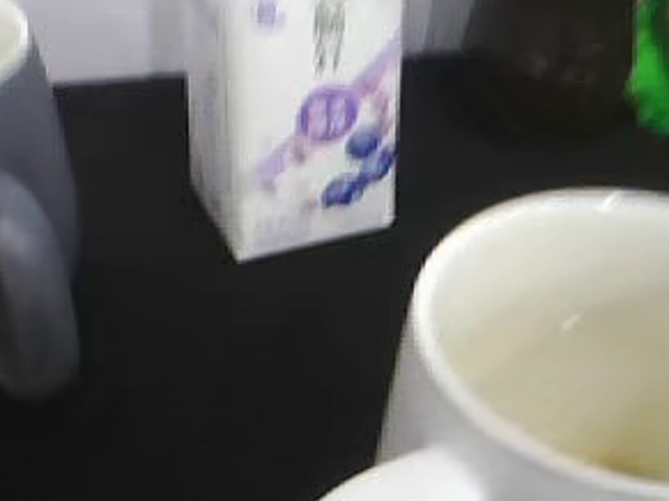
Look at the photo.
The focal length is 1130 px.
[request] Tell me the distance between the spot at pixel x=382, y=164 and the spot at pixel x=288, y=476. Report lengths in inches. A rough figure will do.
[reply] Roughly 5 inches.
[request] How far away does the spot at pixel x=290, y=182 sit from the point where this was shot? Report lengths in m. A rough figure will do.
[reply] Roughly 0.34 metres.
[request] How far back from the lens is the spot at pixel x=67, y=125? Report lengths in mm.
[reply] Roughly 408 millimetres.
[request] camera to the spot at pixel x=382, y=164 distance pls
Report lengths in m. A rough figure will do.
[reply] Roughly 0.35 metres.
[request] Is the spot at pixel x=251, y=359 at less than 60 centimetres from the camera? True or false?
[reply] True.
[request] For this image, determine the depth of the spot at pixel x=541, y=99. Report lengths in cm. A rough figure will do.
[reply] Roughly 40 centimetres.
